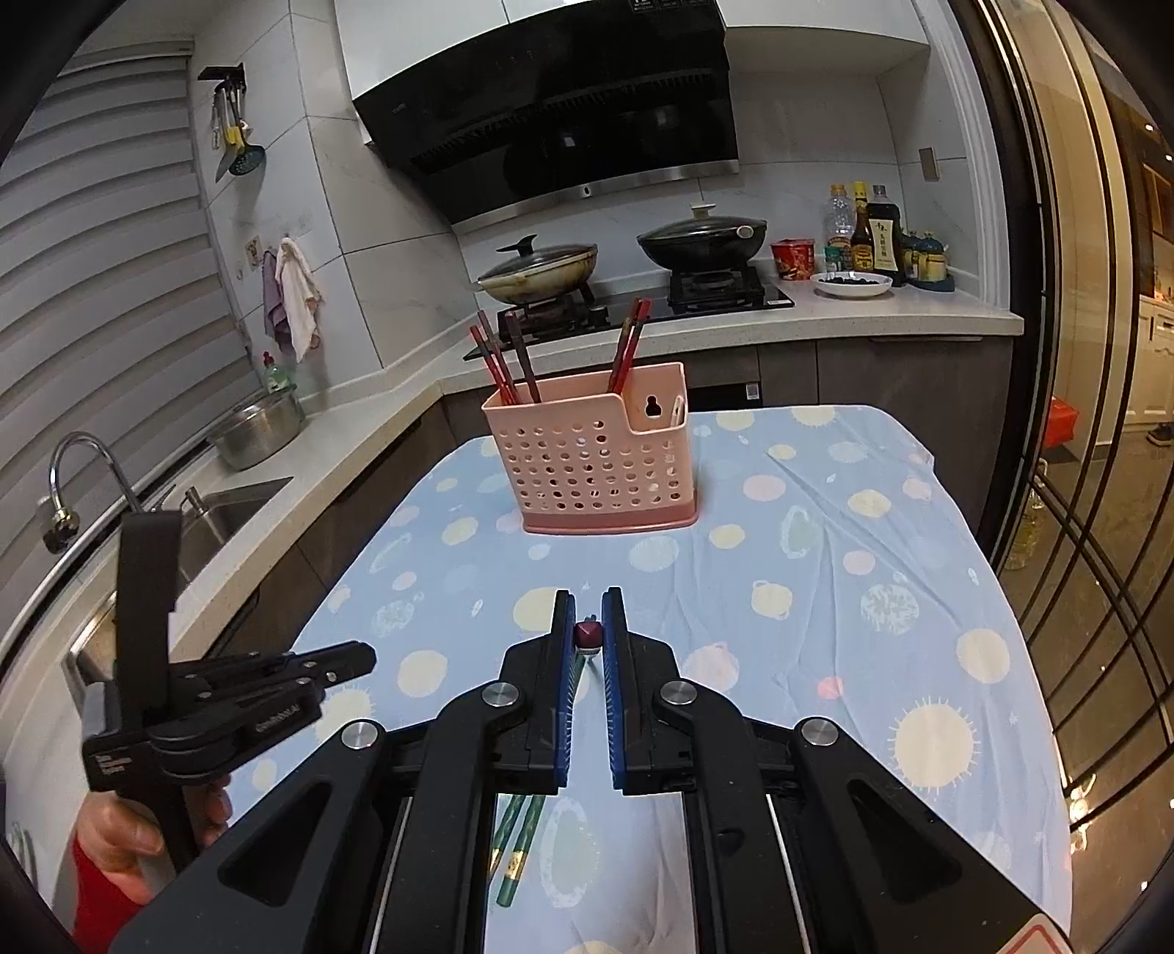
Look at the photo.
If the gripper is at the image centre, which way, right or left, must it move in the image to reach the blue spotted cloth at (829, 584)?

Right

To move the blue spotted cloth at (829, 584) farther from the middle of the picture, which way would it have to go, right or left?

Right

